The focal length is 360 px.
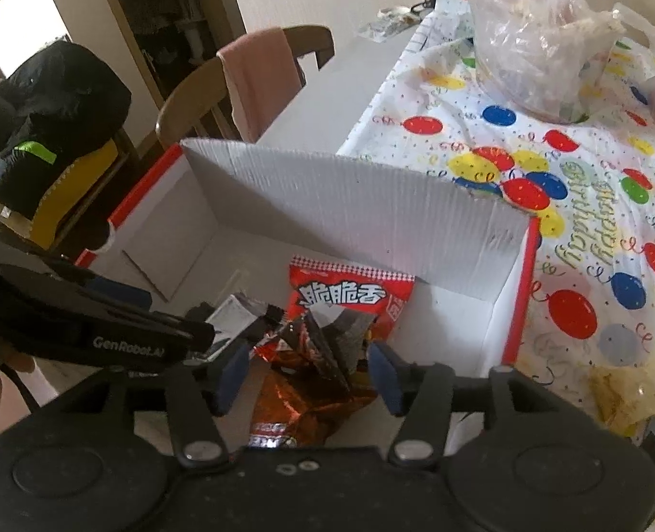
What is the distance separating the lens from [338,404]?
0.652 ft

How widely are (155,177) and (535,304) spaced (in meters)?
0.328

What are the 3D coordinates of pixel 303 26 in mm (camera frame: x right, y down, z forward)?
(-46, -506, 632)

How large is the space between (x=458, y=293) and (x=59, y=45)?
187.9 centimetres

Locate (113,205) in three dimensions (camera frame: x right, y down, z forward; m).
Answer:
(-1.113, -0.318, 1.602)

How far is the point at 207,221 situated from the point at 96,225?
1.582 meters

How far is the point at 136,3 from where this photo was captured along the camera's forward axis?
6.464 ft

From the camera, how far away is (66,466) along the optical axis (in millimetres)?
41

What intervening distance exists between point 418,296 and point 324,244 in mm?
90

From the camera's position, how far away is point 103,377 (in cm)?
7.6

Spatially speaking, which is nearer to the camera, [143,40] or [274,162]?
[274,162]

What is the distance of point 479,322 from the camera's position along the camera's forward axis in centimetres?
25.8

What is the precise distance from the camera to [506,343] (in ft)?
0.487

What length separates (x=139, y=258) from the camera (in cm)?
26.6

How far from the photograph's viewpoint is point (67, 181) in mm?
1294

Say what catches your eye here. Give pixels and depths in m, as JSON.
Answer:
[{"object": "balloon-print cloth", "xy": [606, 207], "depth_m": 0.296}, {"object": "dark brown wrapper", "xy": [332, 346], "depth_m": 0.192}]

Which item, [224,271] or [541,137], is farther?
[541,137]

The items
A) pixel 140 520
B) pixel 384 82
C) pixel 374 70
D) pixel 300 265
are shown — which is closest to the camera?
pixel 140 520
